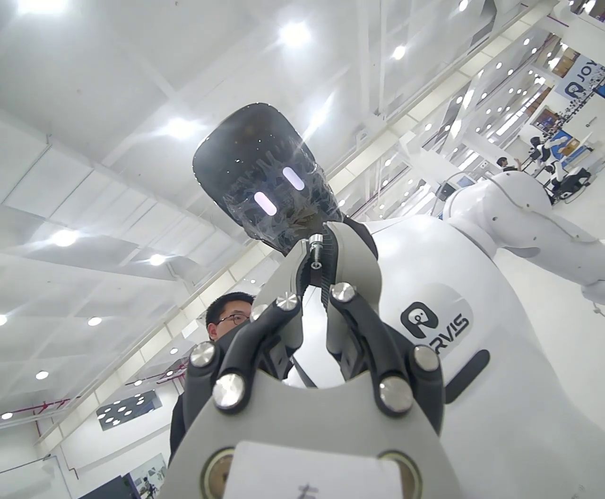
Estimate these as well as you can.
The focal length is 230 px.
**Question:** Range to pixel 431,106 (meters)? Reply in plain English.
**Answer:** Pixel 431,106 sits 4.229 m from the camera.

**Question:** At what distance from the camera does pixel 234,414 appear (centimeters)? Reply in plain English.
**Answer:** Along the camera's viewing axis, pixel 234,414 is 5.4 cm out.

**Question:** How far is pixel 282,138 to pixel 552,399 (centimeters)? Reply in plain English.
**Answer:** Between pixel 282,138 and pixel 552,399, the distance is 45.6 cm.

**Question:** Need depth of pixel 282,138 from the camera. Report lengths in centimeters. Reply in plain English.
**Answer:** The distance from the camera to pixel 282,138 is 30.4 cm.

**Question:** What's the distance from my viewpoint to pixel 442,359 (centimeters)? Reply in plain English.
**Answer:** Pixel 442,359 appears at a camera distance of 22.0 cm.

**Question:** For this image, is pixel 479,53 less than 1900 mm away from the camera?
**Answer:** no

